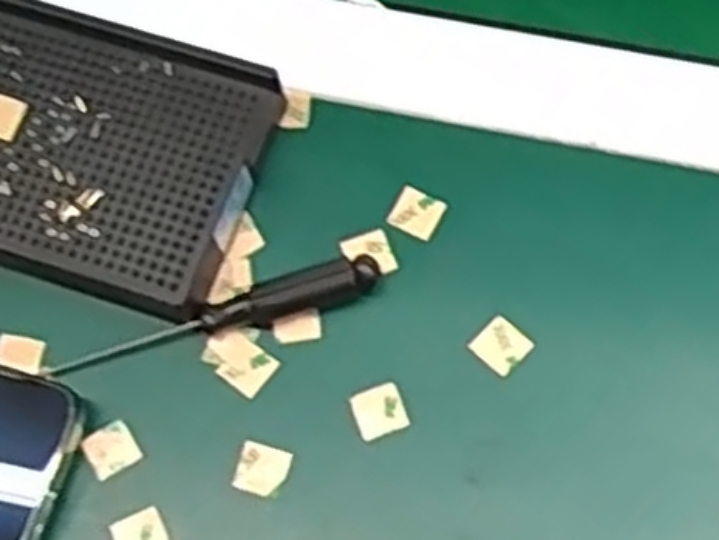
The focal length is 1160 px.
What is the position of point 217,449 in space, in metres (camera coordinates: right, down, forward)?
(-0.046, 0.058, 0.378)

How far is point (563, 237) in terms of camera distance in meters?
0.39

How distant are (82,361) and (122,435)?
0.03 m

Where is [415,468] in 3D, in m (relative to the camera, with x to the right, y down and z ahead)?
(0.018, 0.063, 0.371)

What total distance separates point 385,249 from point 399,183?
0.087ft

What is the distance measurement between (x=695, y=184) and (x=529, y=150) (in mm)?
58

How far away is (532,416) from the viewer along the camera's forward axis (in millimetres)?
374

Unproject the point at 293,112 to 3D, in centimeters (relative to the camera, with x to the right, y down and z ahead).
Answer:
(-2.4, -5.6, 41.6)

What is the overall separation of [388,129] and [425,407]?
0.10m

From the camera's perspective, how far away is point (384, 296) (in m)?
0.40

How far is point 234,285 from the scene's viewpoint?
1.306 feet

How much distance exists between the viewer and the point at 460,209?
1.326ft

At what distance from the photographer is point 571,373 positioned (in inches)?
14.91

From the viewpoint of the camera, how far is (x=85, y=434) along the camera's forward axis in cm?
37.8

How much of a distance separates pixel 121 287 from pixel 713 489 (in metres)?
0.20

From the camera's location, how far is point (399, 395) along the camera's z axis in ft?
1.25

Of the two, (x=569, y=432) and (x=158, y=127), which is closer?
(x=569, y=432)

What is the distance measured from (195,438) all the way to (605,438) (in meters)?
0.13

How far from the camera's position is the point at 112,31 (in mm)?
412
